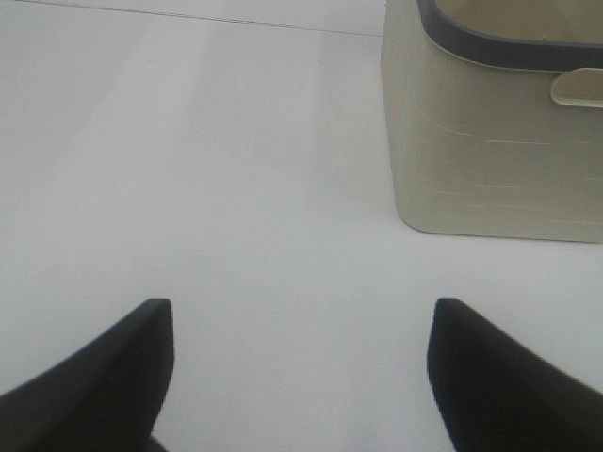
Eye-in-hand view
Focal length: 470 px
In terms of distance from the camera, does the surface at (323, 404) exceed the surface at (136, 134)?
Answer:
no
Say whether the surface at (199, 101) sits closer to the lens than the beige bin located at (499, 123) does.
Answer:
no
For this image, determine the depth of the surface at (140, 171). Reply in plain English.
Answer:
It's 49.5 cm away.
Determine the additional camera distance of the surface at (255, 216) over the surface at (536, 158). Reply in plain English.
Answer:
Close to 10.3 cm.
